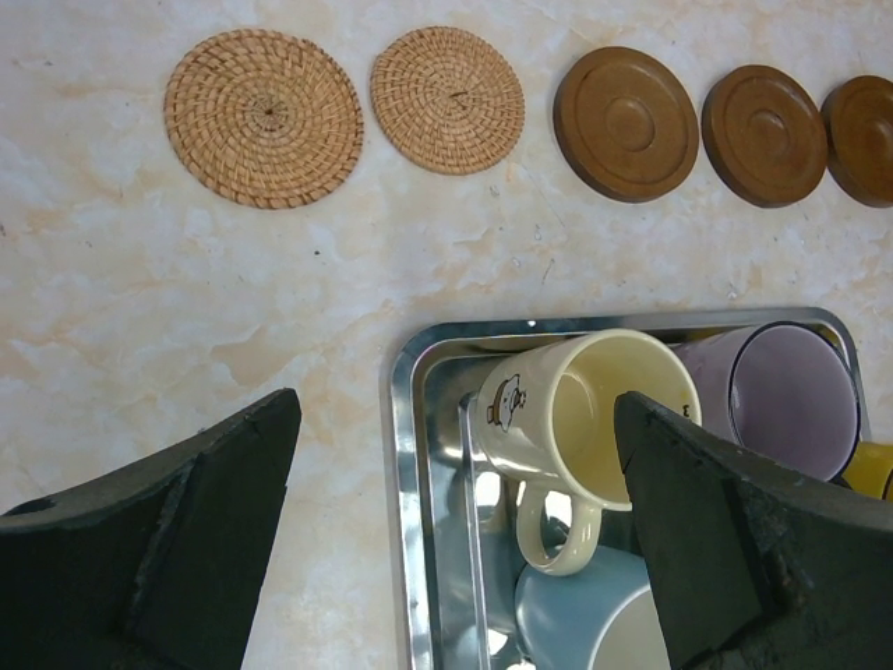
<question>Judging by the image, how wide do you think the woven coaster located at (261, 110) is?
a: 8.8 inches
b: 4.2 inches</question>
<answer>b</answer>
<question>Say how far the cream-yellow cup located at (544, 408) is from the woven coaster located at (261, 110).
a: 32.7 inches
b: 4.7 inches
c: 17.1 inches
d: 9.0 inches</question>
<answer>d</answer>
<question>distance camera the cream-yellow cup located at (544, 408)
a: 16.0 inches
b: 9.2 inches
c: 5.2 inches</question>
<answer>b</answer>
